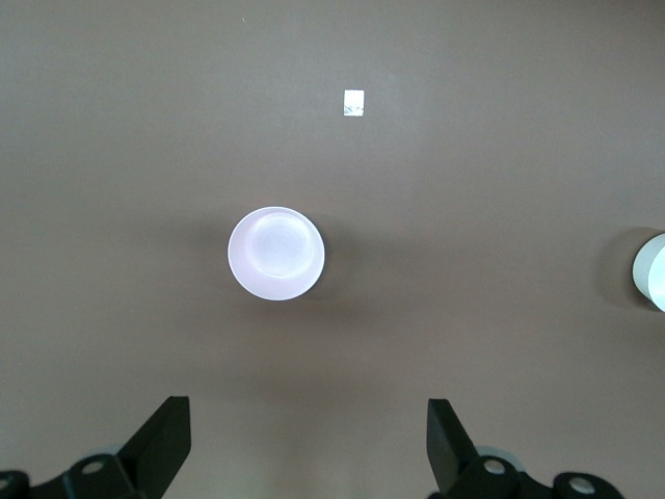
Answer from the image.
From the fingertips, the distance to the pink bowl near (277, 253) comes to 38.5 centimetres.
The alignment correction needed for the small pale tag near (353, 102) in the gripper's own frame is 3.2 centimetres right and 21.9 centimetres up.
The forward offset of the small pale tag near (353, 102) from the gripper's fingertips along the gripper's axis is 35.2 centimetres.
